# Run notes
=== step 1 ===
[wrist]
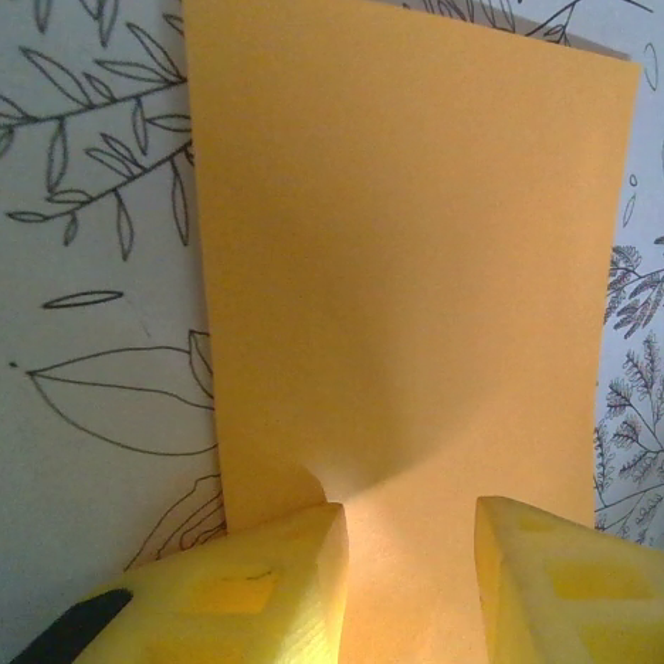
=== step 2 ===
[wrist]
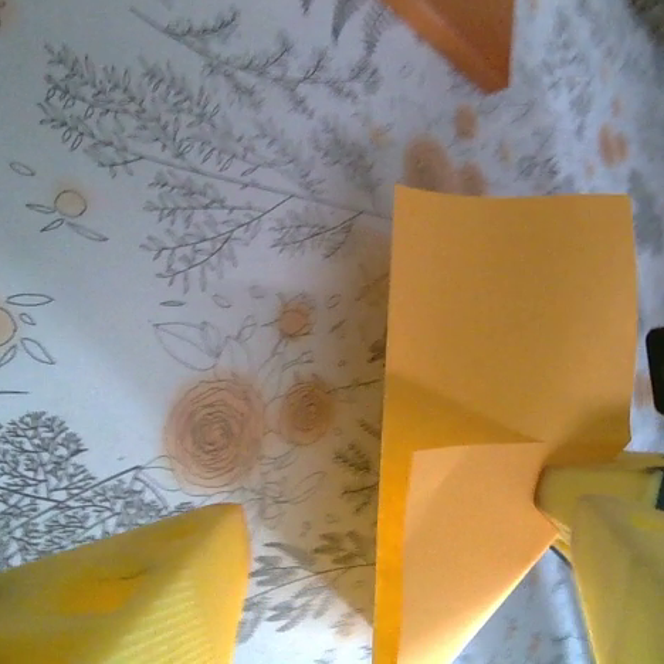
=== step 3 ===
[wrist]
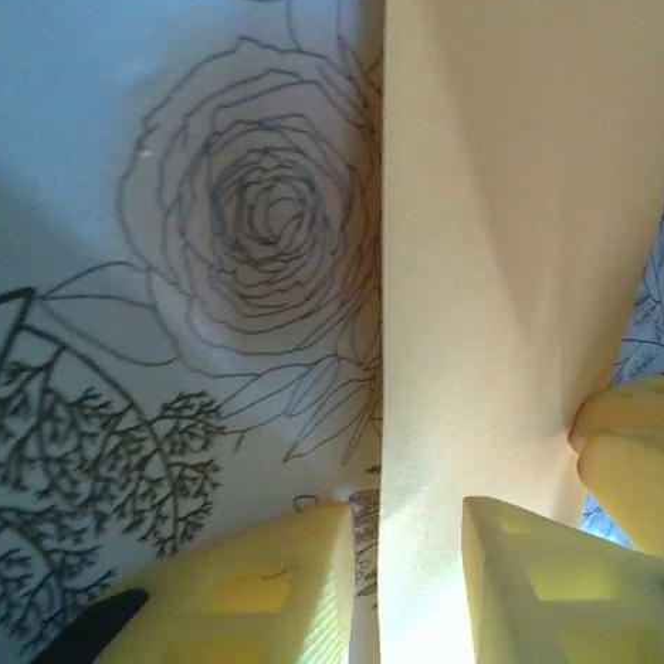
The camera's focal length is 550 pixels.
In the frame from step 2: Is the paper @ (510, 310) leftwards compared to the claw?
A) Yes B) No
B) No
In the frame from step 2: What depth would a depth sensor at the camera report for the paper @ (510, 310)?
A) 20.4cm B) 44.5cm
A) 20.4cm
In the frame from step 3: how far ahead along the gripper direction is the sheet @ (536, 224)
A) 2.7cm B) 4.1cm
B) 4.1cm
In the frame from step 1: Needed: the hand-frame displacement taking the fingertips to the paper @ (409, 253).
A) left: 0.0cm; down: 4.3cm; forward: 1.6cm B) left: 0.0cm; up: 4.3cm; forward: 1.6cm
B) left: 0.0cm; up: 4.3cm; forward: 1.6cm
